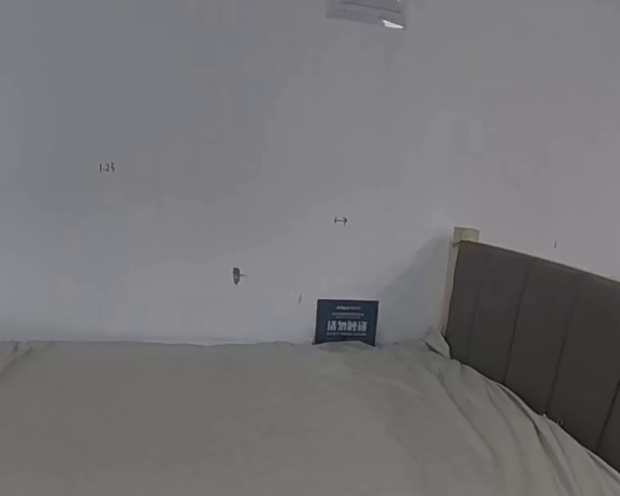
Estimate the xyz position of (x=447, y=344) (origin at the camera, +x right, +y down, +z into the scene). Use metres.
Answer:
(0.375, 0.242, 1.161)

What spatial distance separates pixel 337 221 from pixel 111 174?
0.600m

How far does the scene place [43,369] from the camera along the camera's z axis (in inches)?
32.68

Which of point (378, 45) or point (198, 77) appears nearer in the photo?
point (198, 77)

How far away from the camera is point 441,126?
49.42 inches

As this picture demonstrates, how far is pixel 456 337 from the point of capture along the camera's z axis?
3.701 ft

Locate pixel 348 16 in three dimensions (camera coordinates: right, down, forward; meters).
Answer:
(0.125, -0.645, 1.168)

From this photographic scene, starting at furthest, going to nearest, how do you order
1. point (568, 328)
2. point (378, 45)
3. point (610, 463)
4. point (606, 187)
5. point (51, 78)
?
1. point (606, 187)
2. point (378, 45)
3. point (51, 78)
4. point (568, 328)
5. point (610, 463)

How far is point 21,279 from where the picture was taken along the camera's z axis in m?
1.040

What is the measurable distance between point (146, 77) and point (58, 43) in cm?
26.9

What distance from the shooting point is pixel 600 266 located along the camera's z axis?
144.3cm

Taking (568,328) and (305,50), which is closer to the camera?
(568,328)

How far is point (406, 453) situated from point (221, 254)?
71.3cm

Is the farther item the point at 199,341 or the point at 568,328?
the point at 199,341

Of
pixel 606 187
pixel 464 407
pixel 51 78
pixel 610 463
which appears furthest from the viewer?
pixel 606 187

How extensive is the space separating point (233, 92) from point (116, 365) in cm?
73.5

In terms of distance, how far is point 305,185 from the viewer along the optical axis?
118.9cm

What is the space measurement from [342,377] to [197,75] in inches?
32.39

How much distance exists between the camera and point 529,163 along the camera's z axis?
133.1 centimetres

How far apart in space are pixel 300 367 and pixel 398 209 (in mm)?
530

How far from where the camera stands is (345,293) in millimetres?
1242

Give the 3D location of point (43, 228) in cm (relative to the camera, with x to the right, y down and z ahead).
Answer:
(-68.9, -8.1, 104.5)

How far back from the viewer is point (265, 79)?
1.139 metres
